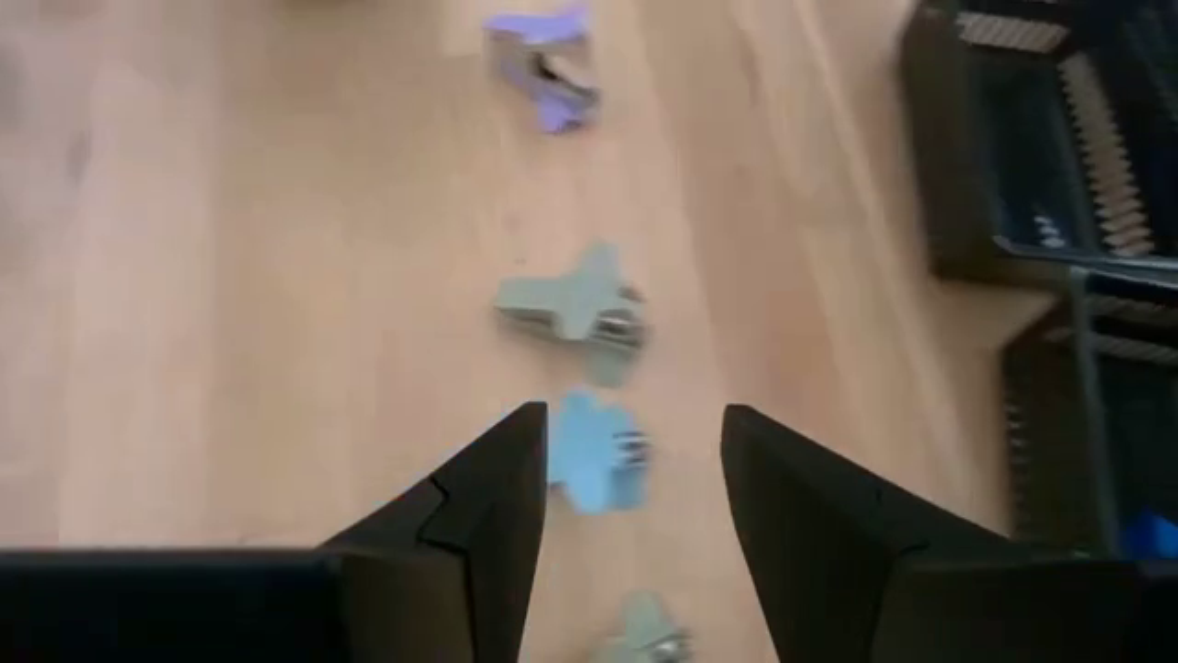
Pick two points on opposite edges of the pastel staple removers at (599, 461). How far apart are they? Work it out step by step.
Physical size ≈ 3.3 cm
Endpoints: (599, 398), (599, 512)
Size in pixels = 512 − 398 = 114 px
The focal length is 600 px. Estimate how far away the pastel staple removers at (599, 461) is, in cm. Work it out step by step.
Distance = focal length × physical size / size in pixels = 600 × 3.3 / 114 = 17.4 cm
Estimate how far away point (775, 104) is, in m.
0.280
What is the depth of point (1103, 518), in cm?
18.1
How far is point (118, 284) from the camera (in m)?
0.217
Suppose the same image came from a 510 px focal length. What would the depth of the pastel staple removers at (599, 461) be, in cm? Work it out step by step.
Distance = focal length × physical size / size in pixels = 510 × 3.3 / 114 = 14.8 cm
